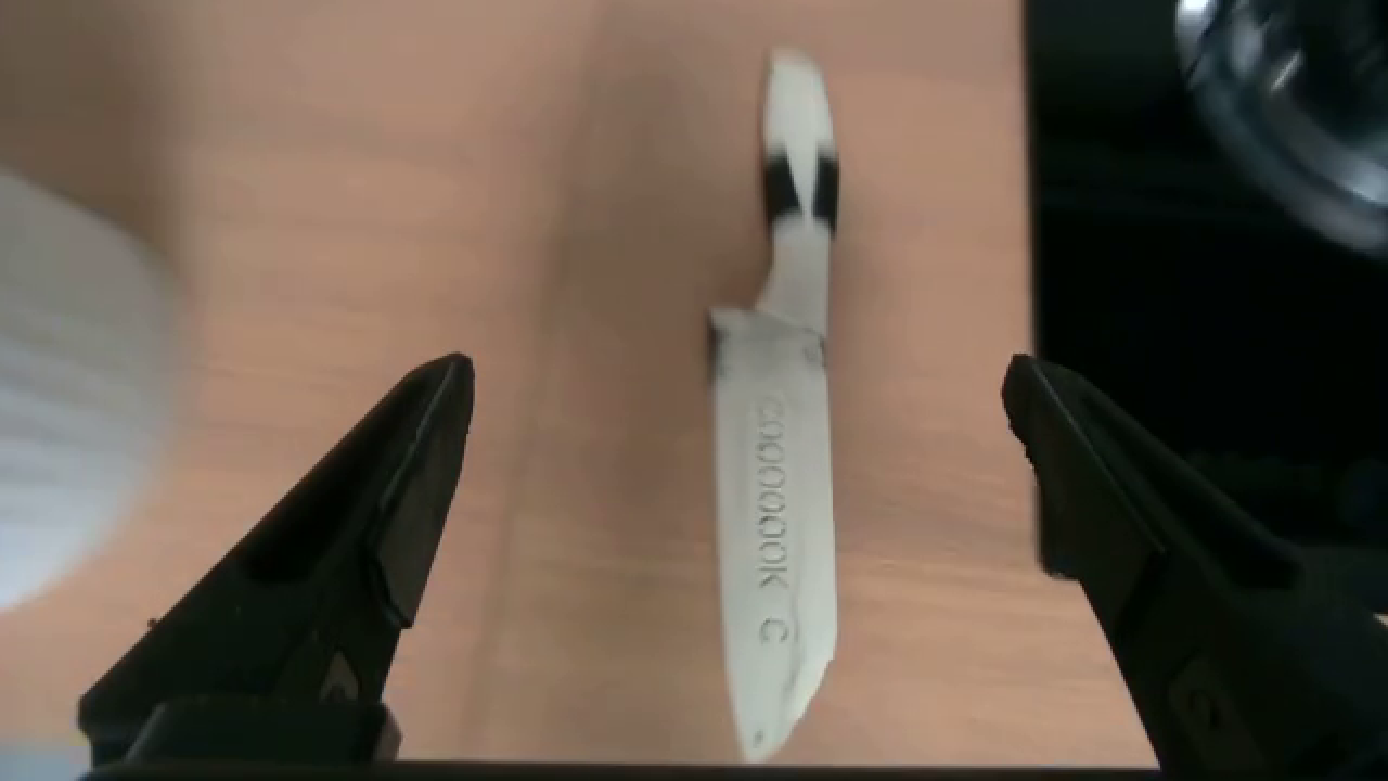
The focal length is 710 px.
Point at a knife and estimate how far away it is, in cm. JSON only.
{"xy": [777, 584], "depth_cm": 25.9}
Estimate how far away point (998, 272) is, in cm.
31.1
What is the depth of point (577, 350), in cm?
30.0
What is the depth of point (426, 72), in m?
0.345
